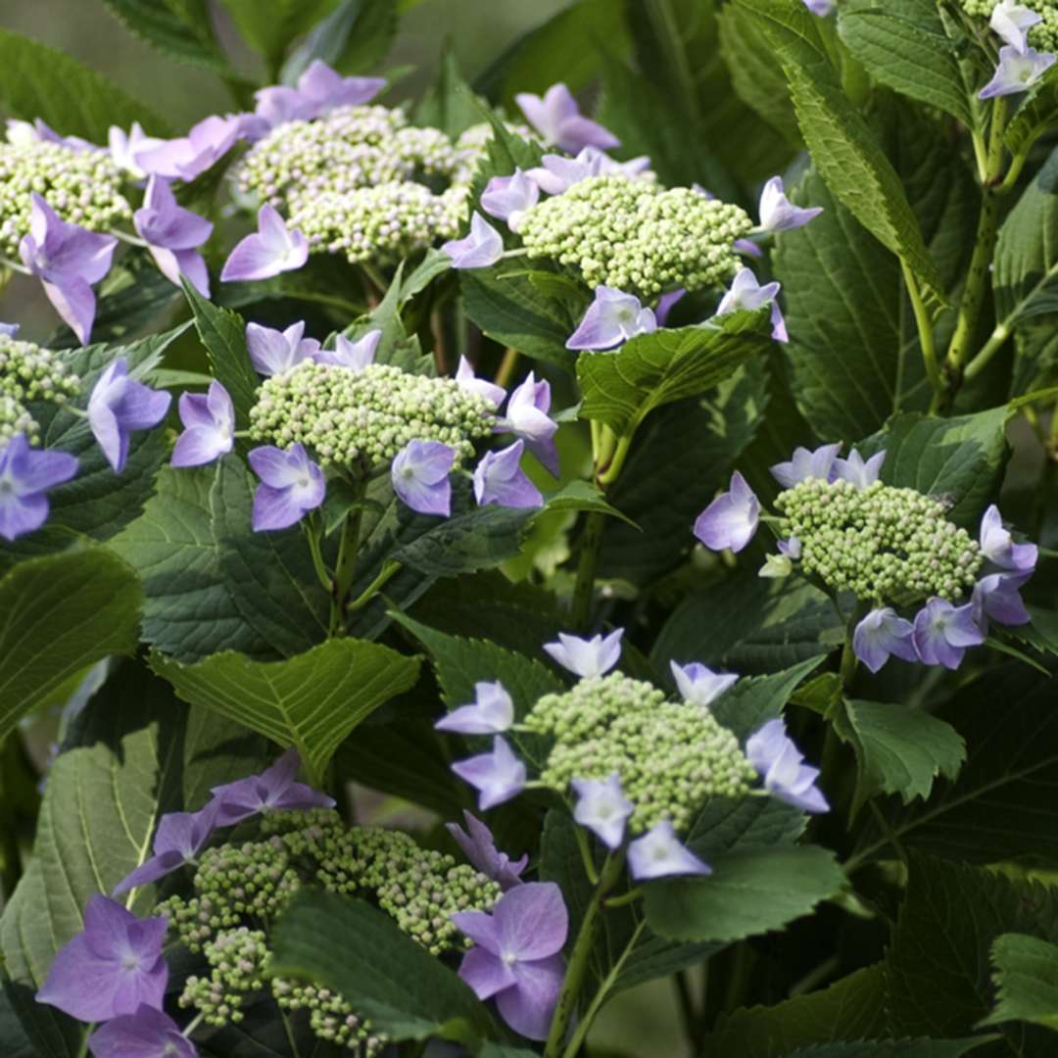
Quick one: depth of the green leaf seen at (x=296, y=692)? Use a full sentence.
=> The estimated depth of the green leaf seen at (x=296, y=692) from the camera is 714 mm.
From the camera, how far is the green flower bud cluster seen at (x=366, y=411)? Use a full sentence.
=> In camera coordinates, the green flower bud cluster seen at (x=366, y=411) has a depth of 710 mm.
What distance separates the pale lavender floret seen at (x=517, y=955) from the camera? Use a full sentence.
=> In camera coordinates, the pale lavender floret seen at (x=517, y=955) has a depth of 705 mm.
From where this photo was taken, how far away is the spot at (x=524, y=201)? Use a full sentence.
=> The camera's distance to the spot at (x=524, y=201) comes out to 795 mm.
